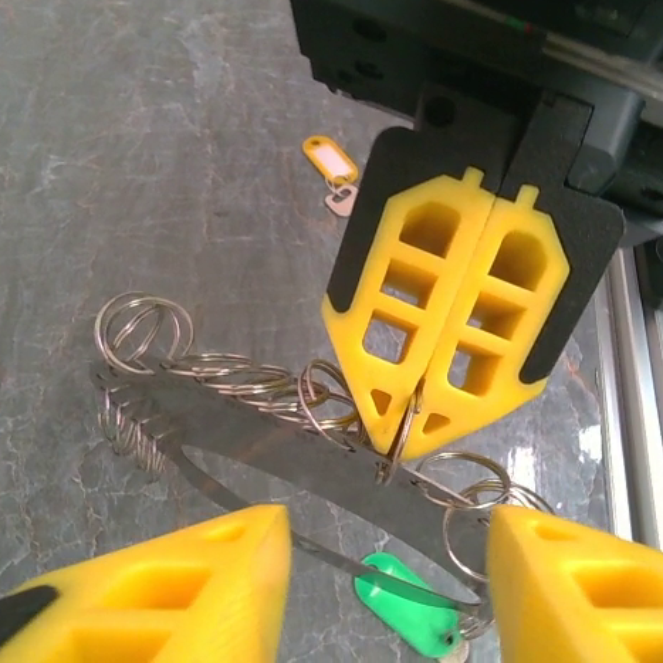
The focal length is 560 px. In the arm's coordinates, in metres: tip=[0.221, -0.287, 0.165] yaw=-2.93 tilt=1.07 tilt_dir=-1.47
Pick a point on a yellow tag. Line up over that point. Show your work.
Yellow tag: pixel (332, 162)
Going straight down, the gripper lands at: (317, 634)
Gap right in the picture ~ -0.008 m (measured in the arm's xy plane; from this camera angle, the point appears right of the landing spot)
Gap up in the picture ~ 0.271 m
Picture right, in the arm's axes = (cos(yaw), sin(yaw)) = (cos(-2.93), sin(-2.93)) = (-0.978, -0.210)
Picture up, in the arm's axes = (-sin(yaw), cos(yaw)) = (0.210, -0.978)
Move = gap right * picture right + gap up * picture up = -0.008 * (-0.978, -0.210) + 0.271 * (0.210, -0.978) = (0.065, -0.263) m
Goal = tip + move = (0.221, -0.287) + (0.065, -0.263) = (0.286, -0.550) m
Distance to move = sqrt(0.065**2 + (-0.263)**2) = 0.271 m
Lined up already (within 0.02 m)? 0.271 >= 0.02, so no
